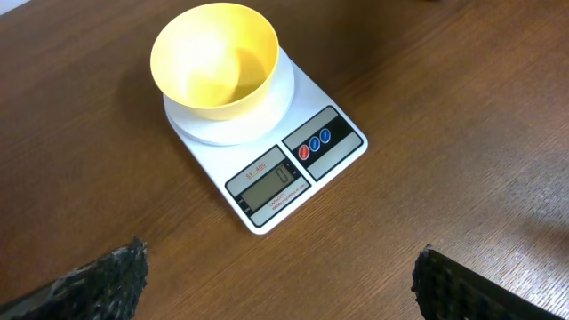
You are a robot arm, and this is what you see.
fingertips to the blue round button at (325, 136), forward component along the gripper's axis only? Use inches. 8.4 in.
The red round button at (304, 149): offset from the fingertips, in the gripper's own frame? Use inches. 0.8 in to the right / 1.9 in down / 8.0 in forward.
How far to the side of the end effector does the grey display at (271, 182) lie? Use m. 0.013 m to the left.
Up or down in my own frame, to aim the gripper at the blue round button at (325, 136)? Down.
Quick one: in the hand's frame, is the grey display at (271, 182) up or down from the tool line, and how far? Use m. 0.075 m down.
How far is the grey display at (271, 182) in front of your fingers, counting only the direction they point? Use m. 0.179 m.
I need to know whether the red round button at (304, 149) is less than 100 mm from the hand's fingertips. No.
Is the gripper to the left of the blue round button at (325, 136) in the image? Yes.
